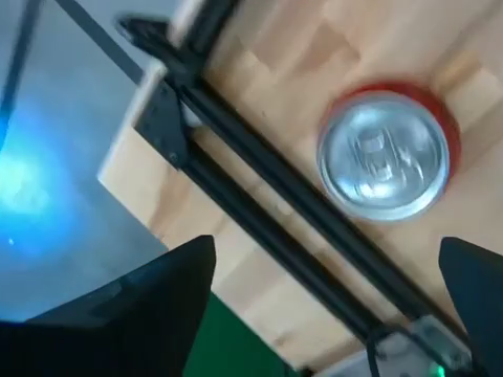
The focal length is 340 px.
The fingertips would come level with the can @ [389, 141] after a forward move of 32 mm.
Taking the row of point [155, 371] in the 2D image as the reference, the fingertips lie above it.
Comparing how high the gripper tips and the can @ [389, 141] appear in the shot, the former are lower.
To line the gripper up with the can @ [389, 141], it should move 25 mm right and 29 mm up.
